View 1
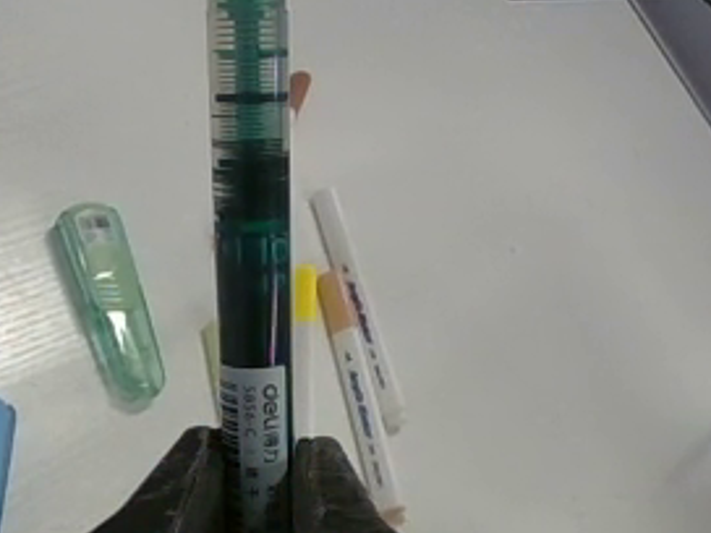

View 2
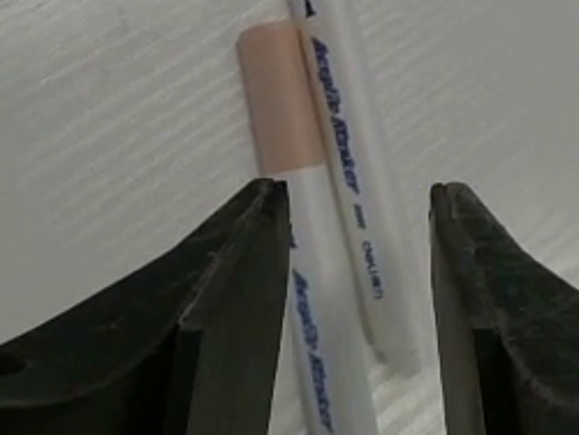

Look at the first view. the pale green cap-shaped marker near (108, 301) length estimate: 90 millimeters.
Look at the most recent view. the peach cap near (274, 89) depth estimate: 182 millimeters.
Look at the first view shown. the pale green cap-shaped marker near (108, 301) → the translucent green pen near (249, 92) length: 299 millimeters.
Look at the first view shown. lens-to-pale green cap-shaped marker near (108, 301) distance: 413 millimeters.
